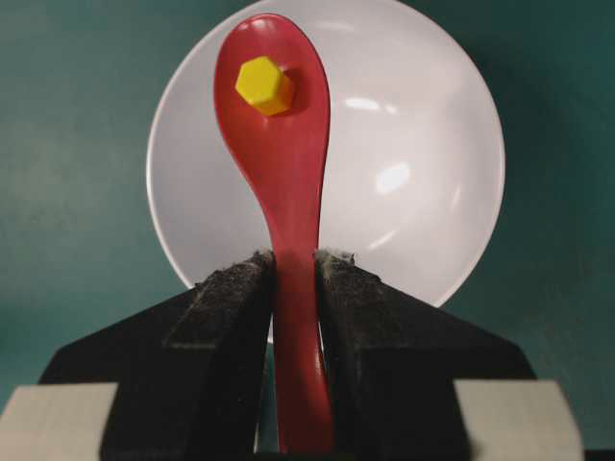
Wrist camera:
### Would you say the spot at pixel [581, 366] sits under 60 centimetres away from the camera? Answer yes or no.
Yes.

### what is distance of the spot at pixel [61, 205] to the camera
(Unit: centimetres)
It's 36.7 centimetres away.

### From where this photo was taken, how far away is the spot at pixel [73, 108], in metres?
Roughly 0.364 metres.

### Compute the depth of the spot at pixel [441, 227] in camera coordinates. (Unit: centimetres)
Somewhere near 28.7 centimetres.

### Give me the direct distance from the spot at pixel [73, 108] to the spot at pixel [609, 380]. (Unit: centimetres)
It comes to 32.7 centimetres.

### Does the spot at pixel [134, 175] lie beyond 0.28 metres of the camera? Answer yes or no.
Yes.

